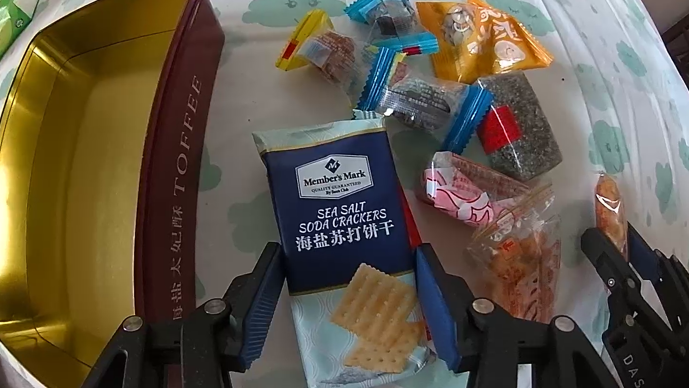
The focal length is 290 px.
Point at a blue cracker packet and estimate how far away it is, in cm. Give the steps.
Location: (339, 204)
Edges: (285, 265), (409, 239)
Size in the image = sqrt((409 - 285)^2 + (265 - 239)^2) = 127 px
True size ≈ 4.9 cm
Depth = focal length * true size / size in the image = 290 * 4.9 / 127 = 11.2 cm
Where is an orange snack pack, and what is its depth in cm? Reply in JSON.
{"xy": [481, 41], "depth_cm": 14.1}
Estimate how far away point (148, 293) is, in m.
0.09
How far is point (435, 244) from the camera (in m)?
0.14
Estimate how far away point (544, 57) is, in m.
0.13
